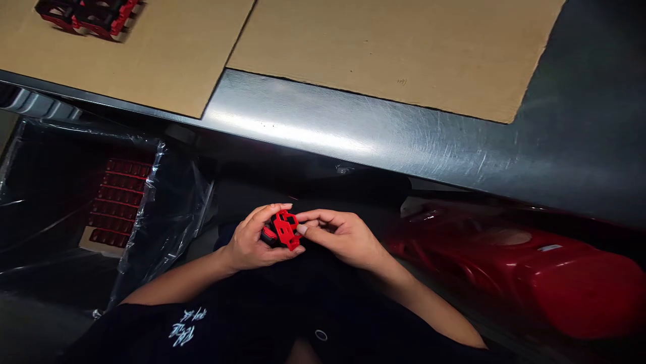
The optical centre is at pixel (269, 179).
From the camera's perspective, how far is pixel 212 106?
0.241 metres

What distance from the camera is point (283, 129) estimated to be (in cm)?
23.4

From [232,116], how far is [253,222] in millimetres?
204

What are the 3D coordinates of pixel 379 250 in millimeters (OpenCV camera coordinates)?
(130, 112, 189)

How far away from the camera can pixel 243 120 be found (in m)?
0.237

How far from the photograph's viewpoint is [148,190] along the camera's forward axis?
1.148 ft

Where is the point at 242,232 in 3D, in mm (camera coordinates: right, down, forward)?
(-37, 95, 214)

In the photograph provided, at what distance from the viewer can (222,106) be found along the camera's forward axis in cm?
24.0

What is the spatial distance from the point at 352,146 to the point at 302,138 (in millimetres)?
72

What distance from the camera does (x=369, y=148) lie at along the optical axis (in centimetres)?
22.7

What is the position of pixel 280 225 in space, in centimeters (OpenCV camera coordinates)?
(1.4, 7.9, 20.5)

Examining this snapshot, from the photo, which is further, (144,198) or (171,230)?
(171,230)

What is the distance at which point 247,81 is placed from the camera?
237mm

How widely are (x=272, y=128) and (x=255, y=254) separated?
23.1cm

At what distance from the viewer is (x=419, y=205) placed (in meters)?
1.023

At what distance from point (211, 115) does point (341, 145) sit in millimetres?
201

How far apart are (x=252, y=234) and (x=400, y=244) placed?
1.039 m

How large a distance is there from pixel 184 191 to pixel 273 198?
0.374 m

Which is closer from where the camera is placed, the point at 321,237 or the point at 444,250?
the point at 321,237

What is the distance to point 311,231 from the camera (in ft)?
0.657

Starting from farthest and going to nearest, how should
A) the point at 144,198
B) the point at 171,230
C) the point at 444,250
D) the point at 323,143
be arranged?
the point at 444,250 > the point at 171,230 > the point at 144,198 > the point at 323,143

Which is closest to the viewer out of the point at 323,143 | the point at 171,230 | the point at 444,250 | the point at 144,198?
the point at 323,143
